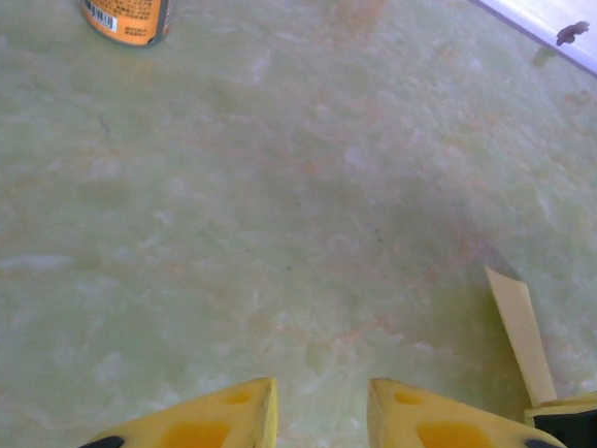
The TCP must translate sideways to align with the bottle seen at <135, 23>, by 0.115 metres to the left.
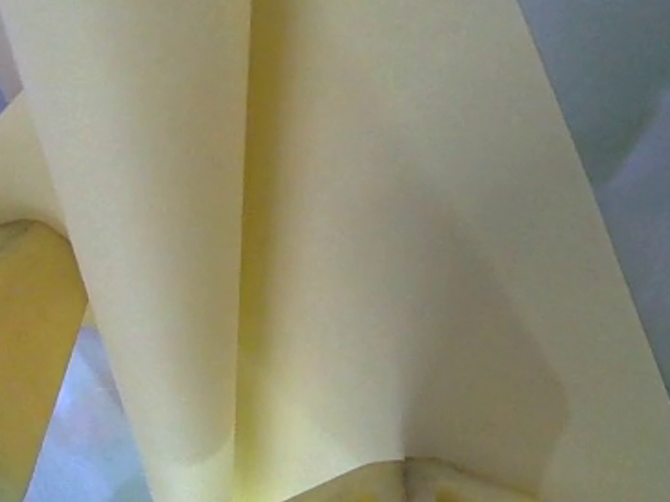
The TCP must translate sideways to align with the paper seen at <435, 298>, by 0.003 metres to the right.
